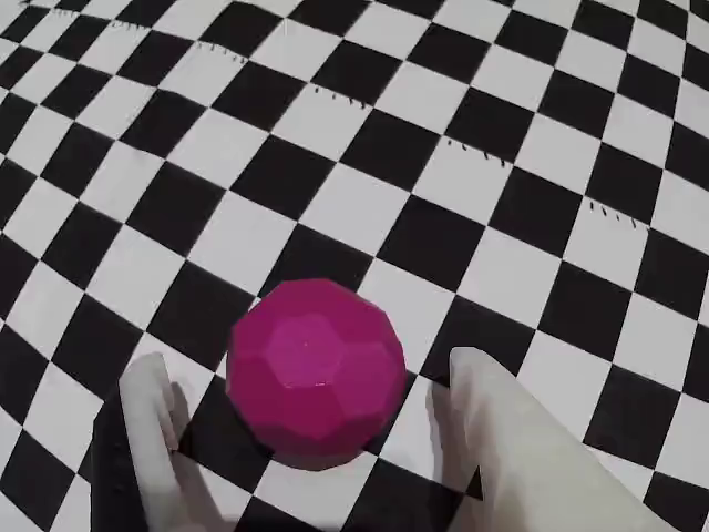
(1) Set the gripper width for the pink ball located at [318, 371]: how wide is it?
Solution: Somewhere near 3.2 centimeters.
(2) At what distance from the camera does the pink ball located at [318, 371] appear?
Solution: 9.7 centimeters or so.
